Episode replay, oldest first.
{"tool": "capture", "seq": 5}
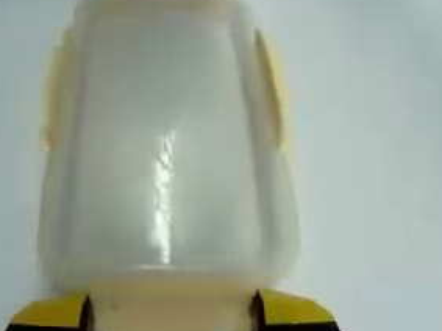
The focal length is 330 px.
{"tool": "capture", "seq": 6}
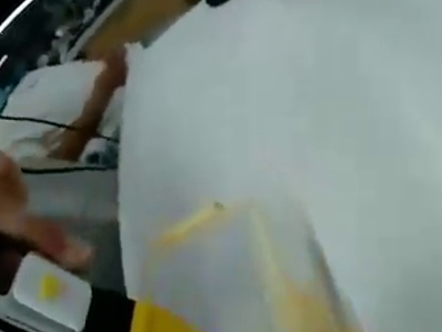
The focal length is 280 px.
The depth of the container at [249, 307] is 19.5 cm.
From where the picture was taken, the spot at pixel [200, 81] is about 35.4 cm away.
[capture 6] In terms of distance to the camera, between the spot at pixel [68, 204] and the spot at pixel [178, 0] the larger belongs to the spot at pixel [178, 0].
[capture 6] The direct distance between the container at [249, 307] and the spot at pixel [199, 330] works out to 6.0 cm.
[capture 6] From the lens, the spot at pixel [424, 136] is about 15.7 cm away.
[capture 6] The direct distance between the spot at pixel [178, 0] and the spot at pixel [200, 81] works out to 168.3 cm.
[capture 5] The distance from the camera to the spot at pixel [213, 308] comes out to 12.1 cm.
